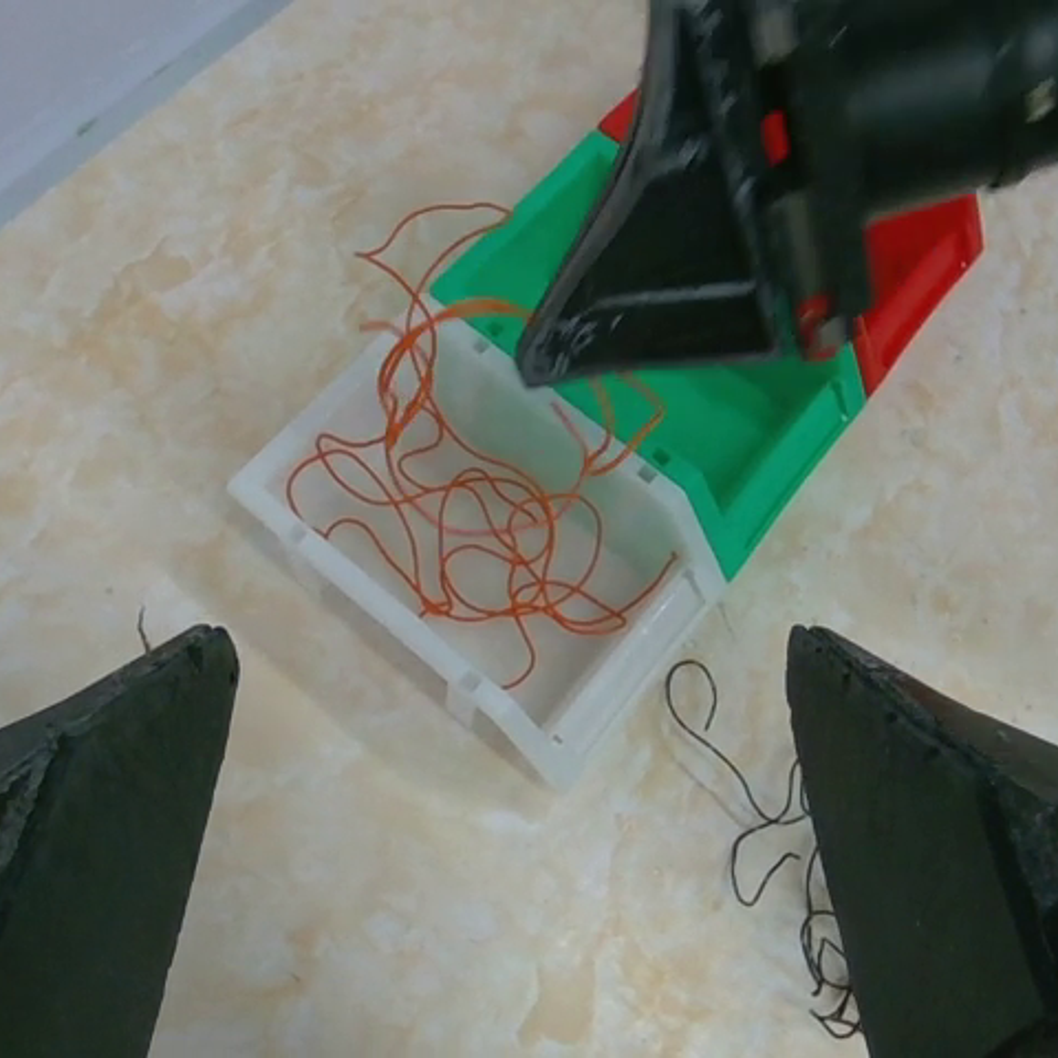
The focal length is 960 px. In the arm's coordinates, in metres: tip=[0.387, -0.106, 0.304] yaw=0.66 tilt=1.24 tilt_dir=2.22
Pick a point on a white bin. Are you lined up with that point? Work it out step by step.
White bin: pixel (292, 527)
Where the gripper would land if lowered straight down: (499, 809)
Error right in the image ≈ -0.082 m
Error up in the image ≈ 0.099 m
Image right, in the arm's axes = (cos(yaw), sin(yaw)) = (cos(0.66), sin(0.66)) = (0.790, 0.613)
Image up, in the arm's axes = (-sin(yaw), cos(yaw)) = (-0.613, 0.790)
Move = error right × image right + error up × image up = -0.082 × (0.790, 0.613) + 0.099 × (-0.613, 0.790) = (-0.125, 0.028) m
Target = tip + move = (0.387, -0.106) + (-0.125, 0.028) = (0.262, -0.078) m
Length of the move = √((-0.125)² + 0.028²) = 0.128 m
Lined up (within 0.02 m)? 0.128 ≥ 0.02, so no
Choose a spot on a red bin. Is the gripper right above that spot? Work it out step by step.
Red bin: pixel (913, 276)
Where the gripper would land if lowered straight down: (499, 809)
Error right in the image ≈ 0.204 m
Error up in the image ≈ 0.250 m
Image right, in the arm's axes = (cos(yaw), sin(yaw)) = (cos(0.66), sin(0.66)) = (0.790, 0.613)
Image up, in the arm's axes = (-sin(yaw), cos(yaw)) = (-0.613, 0.790)
Move = error right × image right + error up × image up = 0.204 × (0.790, 0.613) + 0.250 × (-0.613, 0.790) = (0.008, 0.323) m
Target = tip + move = (0.387, -0.106) + (0.008, 0.323) = (0.395, 0.217) m
Length of the move = √(0.008² + 0.323²) = 0.323 m
Lined up (within 0.02 m)? 0.323 ≥ 0.02, so no
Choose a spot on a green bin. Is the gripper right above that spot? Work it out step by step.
Green bin: pixel (759, 430)
Where the gripper would land if lowered straight down: (499, 809)
Error right in the image ≈ 0.131 m
Error up in the image ≈ 0.185 m
Image right, in the arm's axes = (cos(yaw), sin(yaw)) = (cos(0.66), sin(0.66)) = (0.790, 0.613)
Image up, in the arm's axes = (-sin(yaw), cos(yaw)) = (-0.613, 0.790)
Move = error right × image right + error up × image up = 0.131 × (0.790, 0.613) + 0.185 × (-0.613, 0.790) = (-0.010, 0.226) m
Target = tip + move = (0.387, -0.106) + (-0.010, 0.226) = (0.377, 0.120) m
Length of the move = √((-0.010)² + 0.226²) = 0.226 m
Lined up (within 0.02 m)? 0.226 ≥ 0.02, so no
